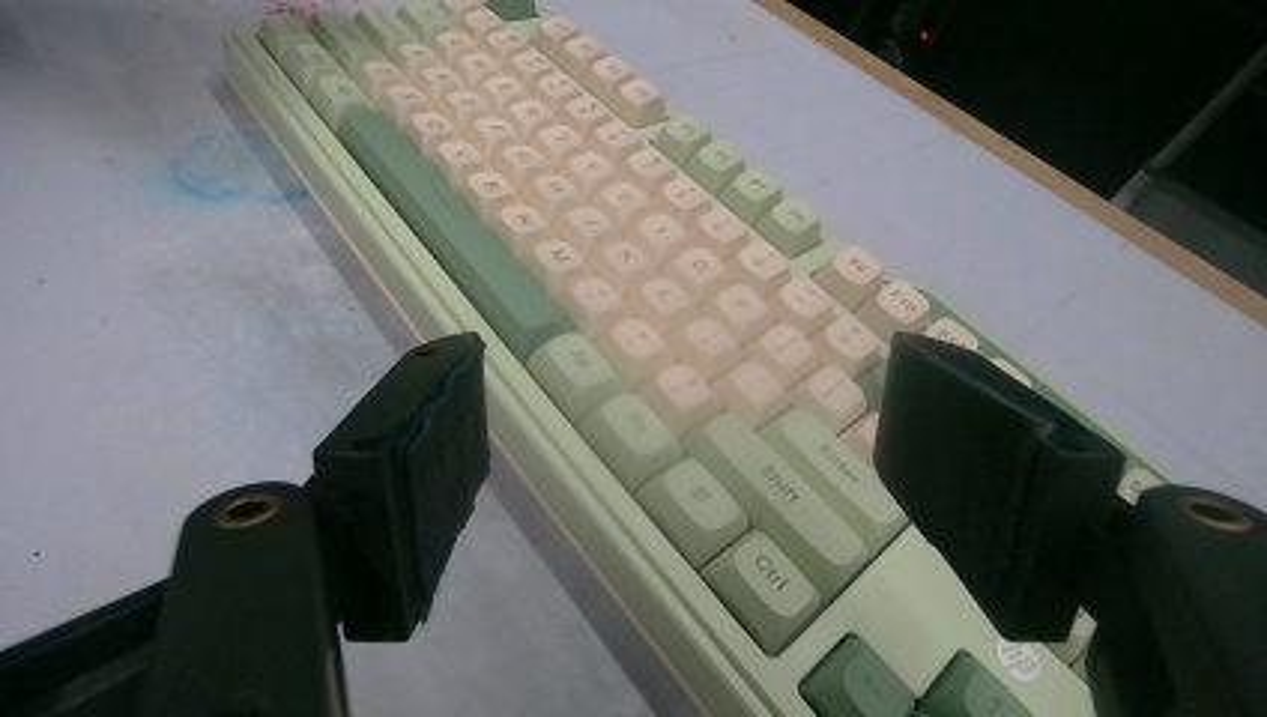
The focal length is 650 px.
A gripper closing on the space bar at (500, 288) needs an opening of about 18 millimeters.
